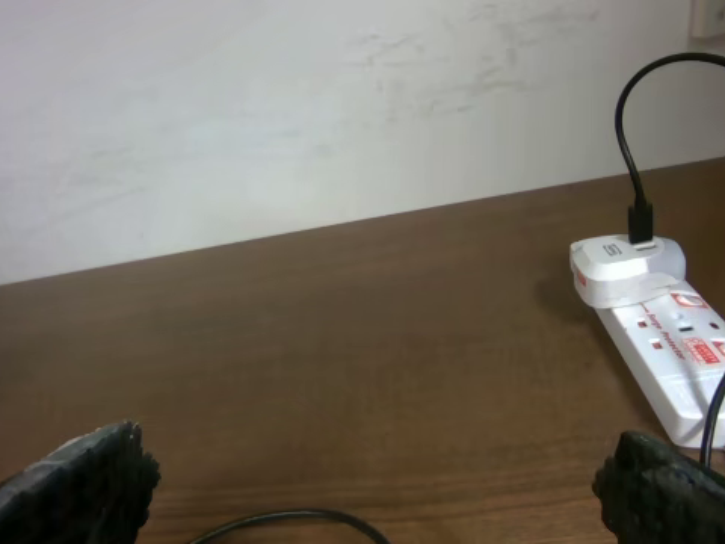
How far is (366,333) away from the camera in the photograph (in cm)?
42.2

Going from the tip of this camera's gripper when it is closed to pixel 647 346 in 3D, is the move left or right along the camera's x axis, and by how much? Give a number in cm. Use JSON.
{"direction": "right", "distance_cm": 17.4}

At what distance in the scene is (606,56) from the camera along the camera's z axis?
0.528 meters

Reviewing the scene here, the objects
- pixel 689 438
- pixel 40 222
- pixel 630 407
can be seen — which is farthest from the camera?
pixel 40 222

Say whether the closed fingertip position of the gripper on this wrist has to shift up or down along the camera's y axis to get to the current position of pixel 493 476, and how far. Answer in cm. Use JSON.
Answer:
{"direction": "down", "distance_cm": 8.1}

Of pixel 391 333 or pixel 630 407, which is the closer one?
pixel 630 407

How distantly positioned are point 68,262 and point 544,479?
67.7cm

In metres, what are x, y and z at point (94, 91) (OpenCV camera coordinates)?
(-0.311, -0.210, 0.578)

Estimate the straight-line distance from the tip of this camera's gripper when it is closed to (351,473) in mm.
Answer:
222

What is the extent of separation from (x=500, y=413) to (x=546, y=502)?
0.067 metres

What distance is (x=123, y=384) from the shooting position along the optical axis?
0.435 meters

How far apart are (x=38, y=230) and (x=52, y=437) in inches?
15.19

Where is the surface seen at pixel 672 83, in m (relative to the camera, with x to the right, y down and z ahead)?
(0.352, -0.213, 0.537)

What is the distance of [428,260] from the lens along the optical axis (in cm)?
50.8

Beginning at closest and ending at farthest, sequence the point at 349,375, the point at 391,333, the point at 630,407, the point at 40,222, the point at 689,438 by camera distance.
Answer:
the point at 689,438
the point at 630,407
the point at 349,375
the point at 391,333
the point at 40,222

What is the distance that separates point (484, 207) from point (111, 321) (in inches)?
17.51

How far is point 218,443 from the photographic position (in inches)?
13.62

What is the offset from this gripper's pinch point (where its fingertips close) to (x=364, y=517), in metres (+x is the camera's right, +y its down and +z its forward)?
(-0.002, 0.102, 0.177)

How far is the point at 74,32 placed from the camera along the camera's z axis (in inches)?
21.55

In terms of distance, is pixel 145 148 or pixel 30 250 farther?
pixel 30 250

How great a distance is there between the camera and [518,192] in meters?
0.609

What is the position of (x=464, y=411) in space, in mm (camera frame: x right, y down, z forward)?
(68, 92, 321)

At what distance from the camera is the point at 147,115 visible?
58.8cm

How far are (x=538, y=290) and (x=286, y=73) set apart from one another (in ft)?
1.201

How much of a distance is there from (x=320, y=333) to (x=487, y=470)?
20.0cm

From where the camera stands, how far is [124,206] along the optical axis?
64.8 cm

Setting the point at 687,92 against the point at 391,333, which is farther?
the point at 687,92
